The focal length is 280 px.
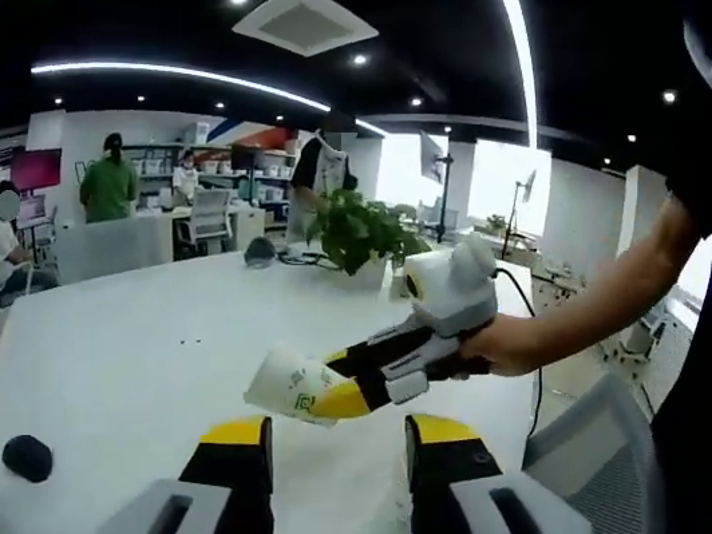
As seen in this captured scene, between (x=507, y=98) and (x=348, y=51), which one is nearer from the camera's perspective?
(x=348, y=51)

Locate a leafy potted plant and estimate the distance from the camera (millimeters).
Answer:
(362,232), 808 millimeters

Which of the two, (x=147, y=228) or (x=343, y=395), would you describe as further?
(x=147, y=228)

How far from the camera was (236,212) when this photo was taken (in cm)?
302.0

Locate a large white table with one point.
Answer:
(103, 351)

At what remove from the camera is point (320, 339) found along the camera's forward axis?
0.588 m

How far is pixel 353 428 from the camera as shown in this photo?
0.355 metres

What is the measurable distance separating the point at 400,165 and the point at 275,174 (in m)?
2.704

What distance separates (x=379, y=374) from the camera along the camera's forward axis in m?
0.217

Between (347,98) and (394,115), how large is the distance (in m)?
1.090

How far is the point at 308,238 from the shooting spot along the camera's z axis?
2.789ft

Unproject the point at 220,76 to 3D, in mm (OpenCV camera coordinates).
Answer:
(-1785, -2648, 2908)

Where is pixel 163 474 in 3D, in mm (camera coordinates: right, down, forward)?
(-223, 243, 207)

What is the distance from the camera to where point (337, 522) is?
20.7 centimetres

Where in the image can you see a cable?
[519, 289]

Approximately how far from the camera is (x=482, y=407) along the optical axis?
1.354ft

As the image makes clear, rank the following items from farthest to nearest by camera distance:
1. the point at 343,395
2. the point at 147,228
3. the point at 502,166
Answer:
the point at 502,166, the point at 147,228, the point at 343,395

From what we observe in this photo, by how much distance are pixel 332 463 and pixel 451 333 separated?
228 millimetres

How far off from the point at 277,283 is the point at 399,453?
2.216 feet

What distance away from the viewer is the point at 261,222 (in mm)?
3264
